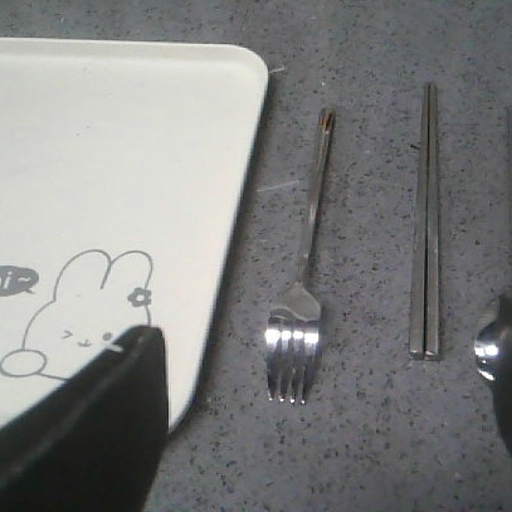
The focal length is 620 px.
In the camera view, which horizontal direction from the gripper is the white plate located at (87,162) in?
left

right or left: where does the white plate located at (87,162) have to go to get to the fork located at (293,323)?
right

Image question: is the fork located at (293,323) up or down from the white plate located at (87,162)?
down

